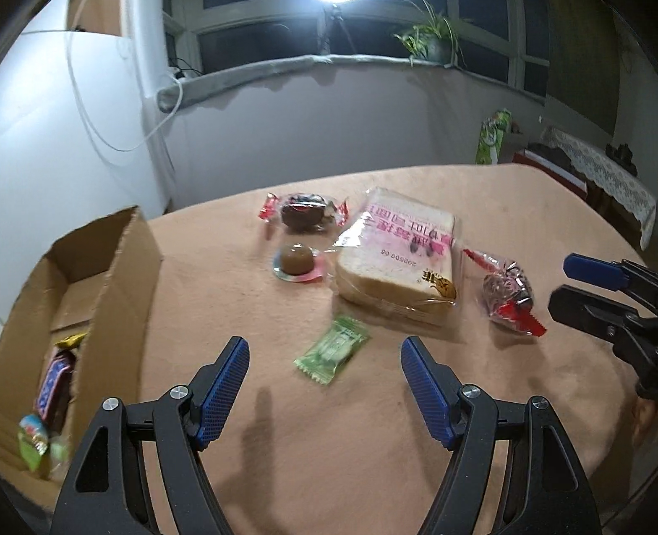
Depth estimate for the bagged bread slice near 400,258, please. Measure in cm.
I'd say 15.8 centimetres.

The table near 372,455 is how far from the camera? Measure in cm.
It's roughly 10.3 centimetres from the lens.

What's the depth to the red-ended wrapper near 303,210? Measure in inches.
It's about 9.0 inches away.

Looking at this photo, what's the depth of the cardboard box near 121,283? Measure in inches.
About 5.4 inches from the camera.

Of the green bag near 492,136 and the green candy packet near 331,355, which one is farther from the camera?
I think the green bag.

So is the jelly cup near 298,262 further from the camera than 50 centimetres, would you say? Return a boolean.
False

